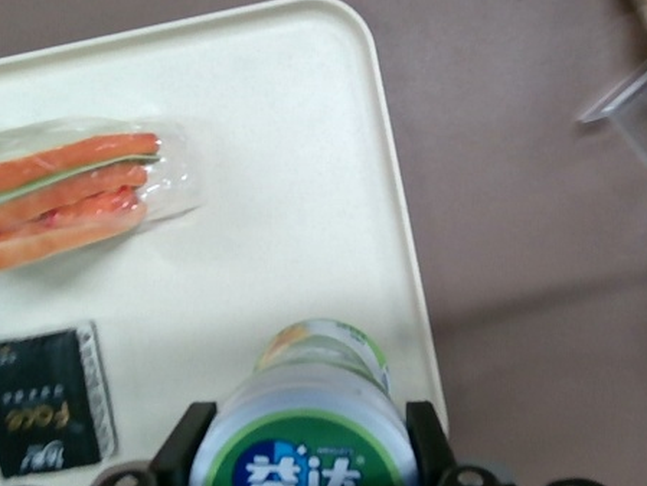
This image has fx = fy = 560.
Distance between the surface at (172, 387) and the surface at (173, 241) please
Give it in cm. Roughly is fine. Use a full sentence.

Going straight from the surface at (172, 387) to the surface at (173, 241) covers 8cm.

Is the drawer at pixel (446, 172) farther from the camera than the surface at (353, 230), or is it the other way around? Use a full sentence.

I can't find the drawer in this picture.

At which pixel can you see the green gum, and how far away, in cm?

(307, 460), 12cm

From the viewpoint of this shot, is the surface at (585, 421) under 56cm away?

Yes

